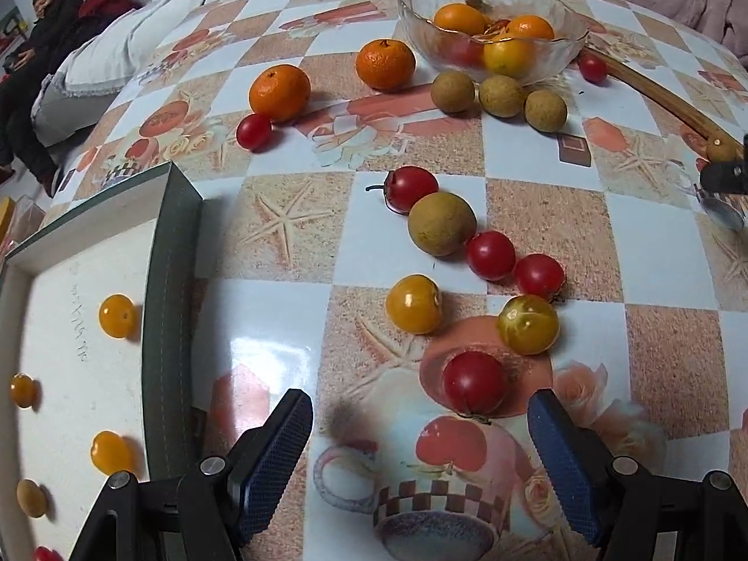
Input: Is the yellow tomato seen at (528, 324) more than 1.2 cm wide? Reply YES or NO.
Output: YES
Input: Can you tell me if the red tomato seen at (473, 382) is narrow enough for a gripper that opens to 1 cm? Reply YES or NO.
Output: NO
